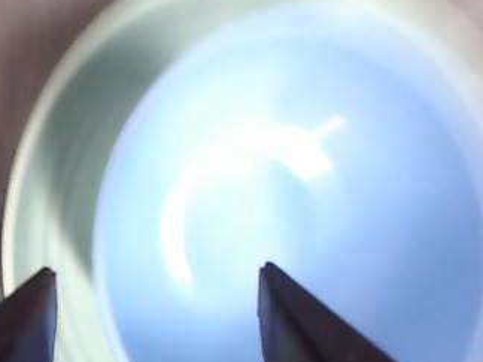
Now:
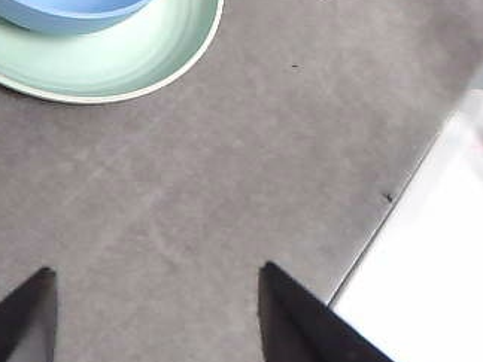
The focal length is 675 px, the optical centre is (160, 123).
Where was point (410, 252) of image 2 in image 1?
out of view
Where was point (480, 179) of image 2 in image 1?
out of view
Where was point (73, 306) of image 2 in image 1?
out of view
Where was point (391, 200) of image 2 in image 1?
out of view
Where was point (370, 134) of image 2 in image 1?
out of view
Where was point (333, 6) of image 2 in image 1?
out of view
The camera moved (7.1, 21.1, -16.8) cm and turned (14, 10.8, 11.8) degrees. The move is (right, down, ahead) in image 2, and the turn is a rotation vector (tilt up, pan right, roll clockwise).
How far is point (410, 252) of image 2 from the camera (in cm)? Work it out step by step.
Same point in image 1: out of view, so can't triangulate
Depth: about 42.9 cm
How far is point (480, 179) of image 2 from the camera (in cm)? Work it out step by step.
Same point in image 1: out of view, so can't triangulate
Depth: about 48.4 cm
